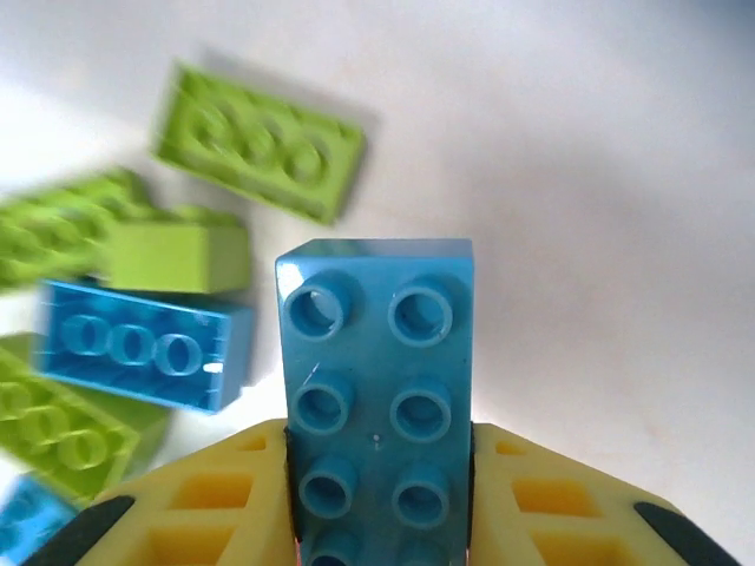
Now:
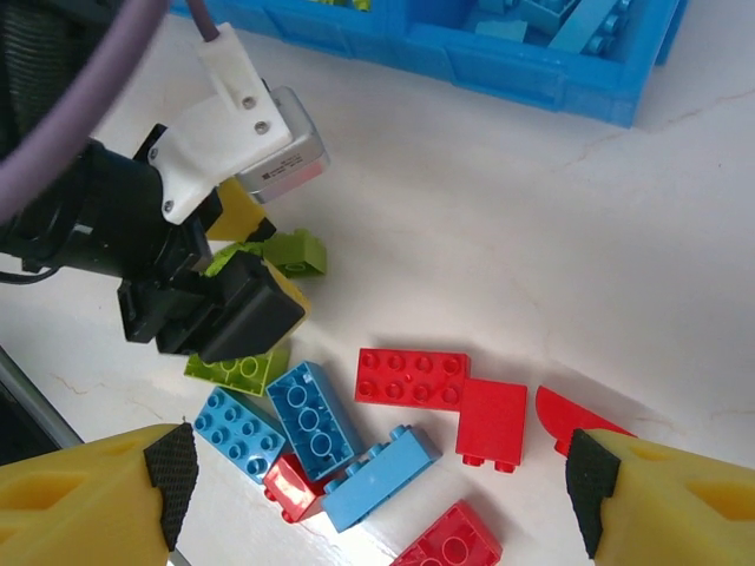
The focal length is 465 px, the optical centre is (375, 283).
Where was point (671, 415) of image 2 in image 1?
out of view
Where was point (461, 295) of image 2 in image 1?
[514, 381]
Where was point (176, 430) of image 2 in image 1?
on the gripper
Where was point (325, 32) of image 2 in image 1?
out of view
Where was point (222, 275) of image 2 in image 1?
moved
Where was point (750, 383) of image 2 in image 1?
out of view
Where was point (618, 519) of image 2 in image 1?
on the gripper
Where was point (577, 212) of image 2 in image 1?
out of view
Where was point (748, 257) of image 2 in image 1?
out of view
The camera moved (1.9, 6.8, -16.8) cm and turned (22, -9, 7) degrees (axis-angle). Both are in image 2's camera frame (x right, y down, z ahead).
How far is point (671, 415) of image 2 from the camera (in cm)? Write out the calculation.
Match in image 1: out of view, so can't triangulate
Depth by eye ≈ 23.2 cm
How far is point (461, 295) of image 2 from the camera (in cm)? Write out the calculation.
Match in image 1: (514, 381)
Lens distortion: small
Corrected for the turn = (514, 381) rotated by (-22, 9, -7) degrees = (659, 582)
Shift in y = 582 - 295 = 287 px
Pixels from centre = 582 - 283 = 299 px
Depth = (focal length · move down - pixels from centre · move ahead) / shift = (465 · 6.8 - 299 · (-16.8)) / 287 = (3162 - (-5023.2)) / 287 = 8185.2 / 287 = 28.5 cm
